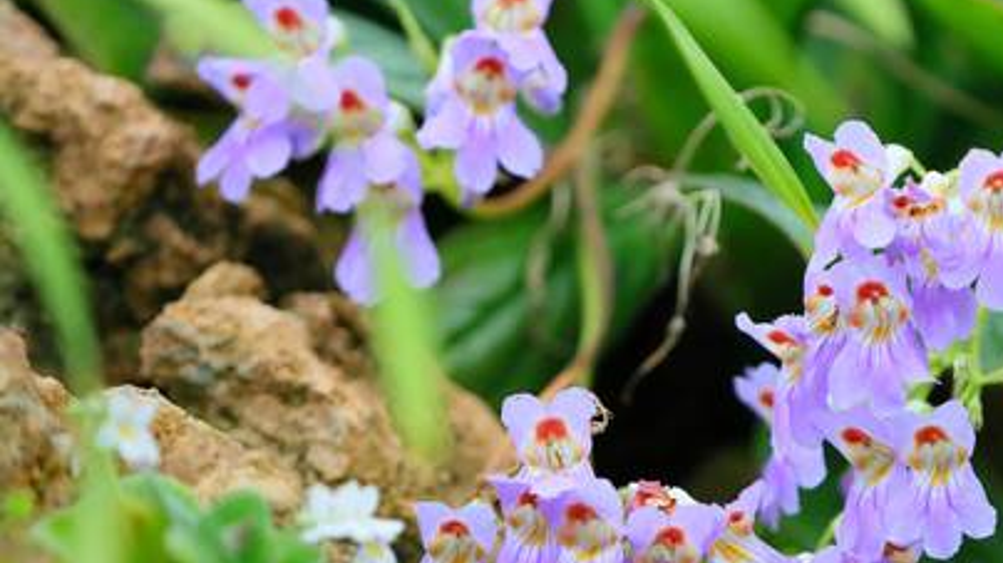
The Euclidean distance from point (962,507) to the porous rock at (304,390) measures 145 millimetres.
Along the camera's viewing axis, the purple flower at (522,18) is 466 millimetres out.
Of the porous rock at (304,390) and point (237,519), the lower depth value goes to point (237,519).
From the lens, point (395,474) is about 461 millimetres away.
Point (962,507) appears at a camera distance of 405 millimetres.
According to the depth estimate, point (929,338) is 406 millimetres from the camera.
